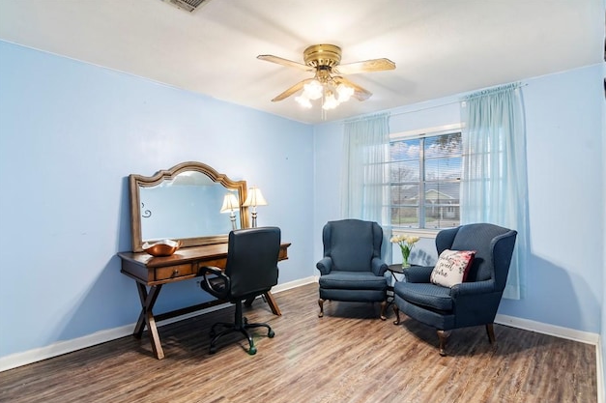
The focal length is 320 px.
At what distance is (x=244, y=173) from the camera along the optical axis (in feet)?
13.4

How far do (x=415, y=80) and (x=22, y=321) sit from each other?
405 cm

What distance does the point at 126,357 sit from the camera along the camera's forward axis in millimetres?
2634

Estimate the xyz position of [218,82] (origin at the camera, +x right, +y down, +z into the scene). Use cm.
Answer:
(-87, -122, 327)

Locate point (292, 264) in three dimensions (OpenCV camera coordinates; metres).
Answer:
(-0.16, 0.93, 4.69)

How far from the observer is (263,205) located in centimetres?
397

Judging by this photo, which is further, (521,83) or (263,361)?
(521,83)

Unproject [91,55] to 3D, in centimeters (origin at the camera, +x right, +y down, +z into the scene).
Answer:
(-177, -122, 266)

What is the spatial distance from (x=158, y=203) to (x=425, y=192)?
124 inches

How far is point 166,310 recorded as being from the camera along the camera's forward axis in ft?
10.9

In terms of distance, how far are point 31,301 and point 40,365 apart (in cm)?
51

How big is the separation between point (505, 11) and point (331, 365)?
9.12 ft

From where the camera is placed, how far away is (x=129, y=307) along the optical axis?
308cm

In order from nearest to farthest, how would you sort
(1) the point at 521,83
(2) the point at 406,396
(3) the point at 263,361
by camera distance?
(2) the point at 406,396 < (3) the point at 263,361 < (1) the point at 521,83

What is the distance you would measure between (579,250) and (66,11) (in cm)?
447

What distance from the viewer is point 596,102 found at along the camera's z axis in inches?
111

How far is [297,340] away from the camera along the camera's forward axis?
2.93m

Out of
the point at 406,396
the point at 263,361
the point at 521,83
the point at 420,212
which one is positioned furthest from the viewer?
the point at 420,212

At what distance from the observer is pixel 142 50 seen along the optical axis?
2580mm

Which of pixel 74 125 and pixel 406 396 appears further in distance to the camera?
pixel 74 125

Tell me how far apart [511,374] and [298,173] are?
341cm

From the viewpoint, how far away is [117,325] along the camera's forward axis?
2989mm
